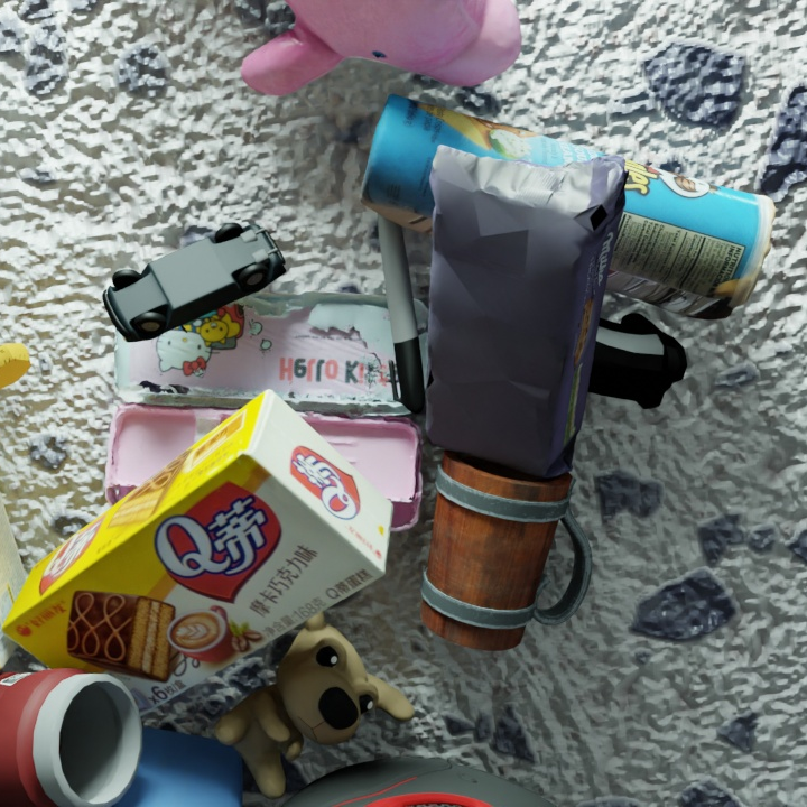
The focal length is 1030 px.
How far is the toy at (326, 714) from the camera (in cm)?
66.8
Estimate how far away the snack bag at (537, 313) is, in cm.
57.4
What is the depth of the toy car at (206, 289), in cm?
63.0
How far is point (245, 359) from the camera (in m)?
0.638
